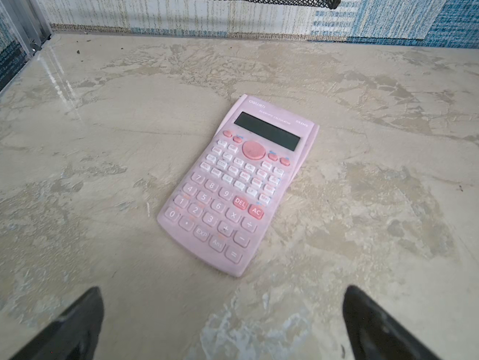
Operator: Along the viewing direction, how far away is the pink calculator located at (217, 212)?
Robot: About 18.0 cm.
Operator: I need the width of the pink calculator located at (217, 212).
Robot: About 7.5 cm.
